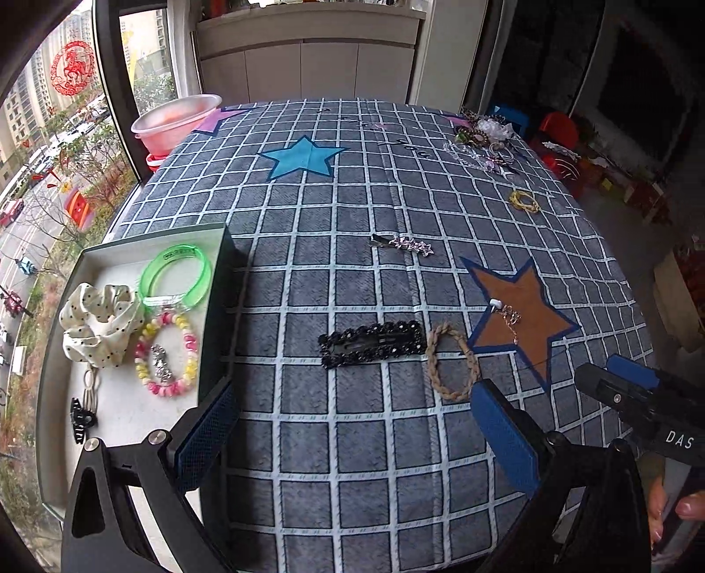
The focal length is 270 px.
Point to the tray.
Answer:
(128, 423)

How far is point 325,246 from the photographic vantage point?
10.20 inches

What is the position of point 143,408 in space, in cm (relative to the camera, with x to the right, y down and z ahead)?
(-17.2, 8.6, 15.7)

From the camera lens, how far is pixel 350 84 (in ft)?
3.67

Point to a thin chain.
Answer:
(507, 315)

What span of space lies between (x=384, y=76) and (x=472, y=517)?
1.66 meters

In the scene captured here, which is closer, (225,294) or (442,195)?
(225,294)

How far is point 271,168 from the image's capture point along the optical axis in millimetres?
328

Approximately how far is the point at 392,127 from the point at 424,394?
0.45 m

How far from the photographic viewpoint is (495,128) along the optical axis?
0.40 metres

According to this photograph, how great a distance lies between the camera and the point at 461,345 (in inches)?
8.32

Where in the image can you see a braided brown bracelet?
(452, 362)

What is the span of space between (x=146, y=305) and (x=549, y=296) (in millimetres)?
410

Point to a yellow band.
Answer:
[525,201]

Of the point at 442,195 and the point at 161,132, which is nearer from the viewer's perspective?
the point at 442,195

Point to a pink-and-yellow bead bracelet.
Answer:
(168, 353)

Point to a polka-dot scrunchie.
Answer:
[99,324]

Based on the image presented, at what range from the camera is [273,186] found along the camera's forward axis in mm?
299

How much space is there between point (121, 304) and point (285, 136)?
13.95 inches

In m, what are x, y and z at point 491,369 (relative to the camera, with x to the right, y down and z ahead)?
(0.116, 0.057, 0.206)

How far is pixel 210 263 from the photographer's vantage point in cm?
22.9

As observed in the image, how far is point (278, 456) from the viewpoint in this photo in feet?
0.53

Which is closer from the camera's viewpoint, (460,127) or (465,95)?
(460,127)
